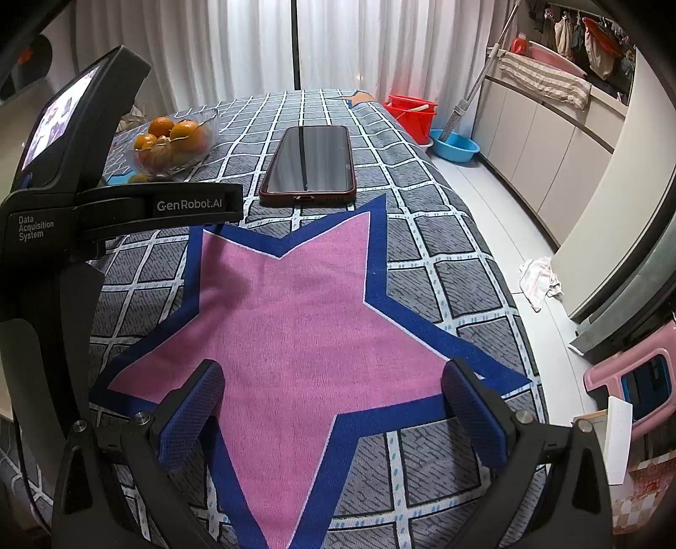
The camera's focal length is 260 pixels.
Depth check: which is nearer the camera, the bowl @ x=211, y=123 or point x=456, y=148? Looks like the bowl @ x=211, y=123.
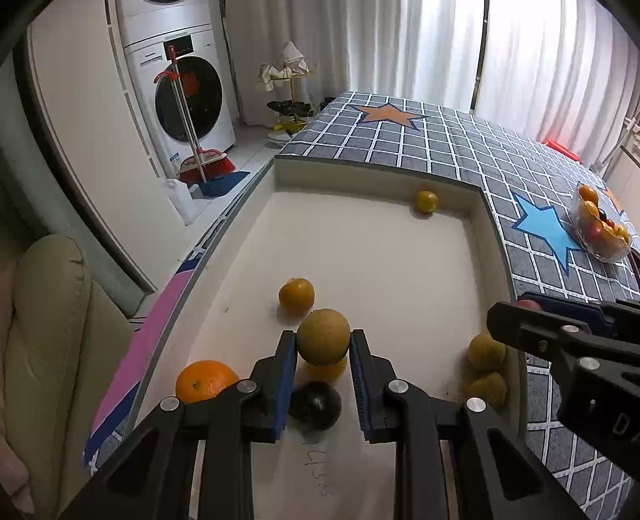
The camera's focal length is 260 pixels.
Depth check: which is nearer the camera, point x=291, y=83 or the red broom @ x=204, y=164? Looks like the red broom @ x=204, y=164.
